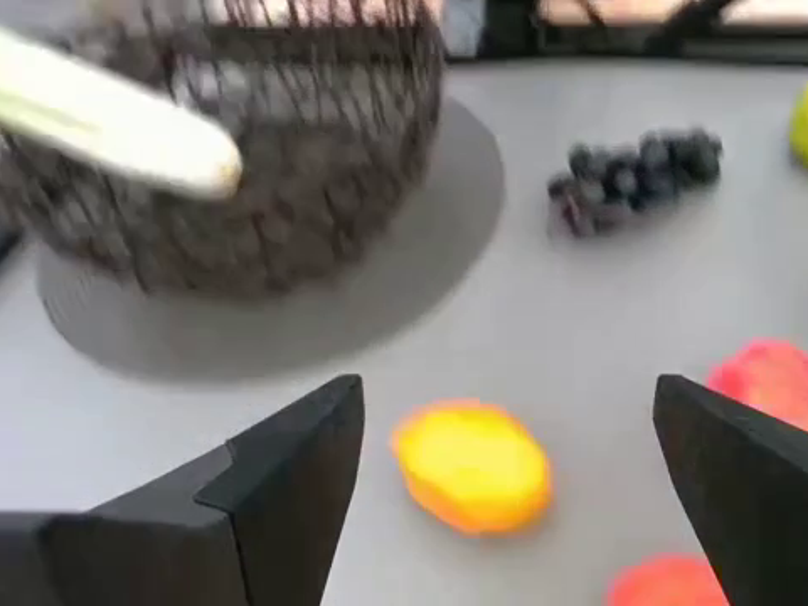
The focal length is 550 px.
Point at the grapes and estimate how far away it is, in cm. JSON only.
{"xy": [632, 172], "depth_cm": 36.0}
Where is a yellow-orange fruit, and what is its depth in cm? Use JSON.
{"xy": [473, 468], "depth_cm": 24.4}
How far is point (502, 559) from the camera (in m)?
0.265
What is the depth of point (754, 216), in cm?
39.1
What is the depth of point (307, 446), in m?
0.077
